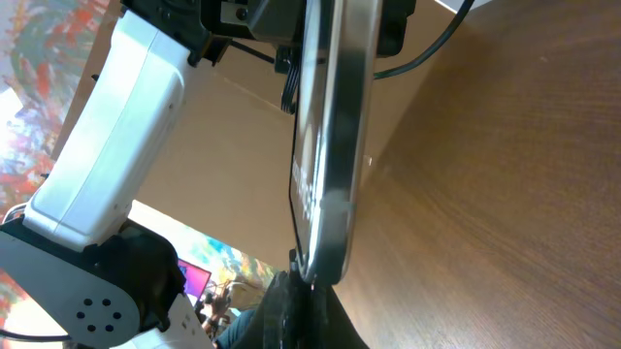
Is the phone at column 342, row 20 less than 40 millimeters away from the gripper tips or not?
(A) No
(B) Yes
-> A
